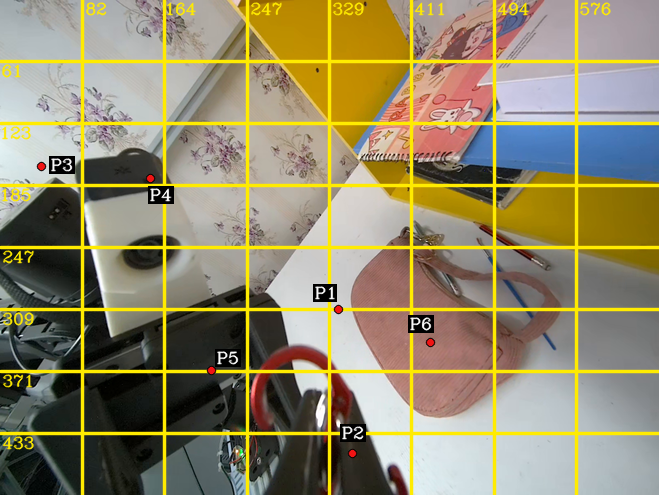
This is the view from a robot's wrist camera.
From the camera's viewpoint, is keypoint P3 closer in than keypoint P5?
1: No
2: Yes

1: No

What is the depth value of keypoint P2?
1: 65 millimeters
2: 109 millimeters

1: 65 millimeters

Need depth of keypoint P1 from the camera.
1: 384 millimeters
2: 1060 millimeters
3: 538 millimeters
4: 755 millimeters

3: 538 millimeters

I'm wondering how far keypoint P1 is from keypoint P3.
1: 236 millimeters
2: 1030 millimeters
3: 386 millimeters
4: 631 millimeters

4: 631 millimeters

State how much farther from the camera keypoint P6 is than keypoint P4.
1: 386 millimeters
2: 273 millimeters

2: 273 millimeters

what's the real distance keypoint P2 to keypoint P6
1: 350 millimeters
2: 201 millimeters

1: 350 millimeters

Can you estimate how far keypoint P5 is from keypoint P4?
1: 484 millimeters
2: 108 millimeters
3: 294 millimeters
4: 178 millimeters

2: 108 millimeters

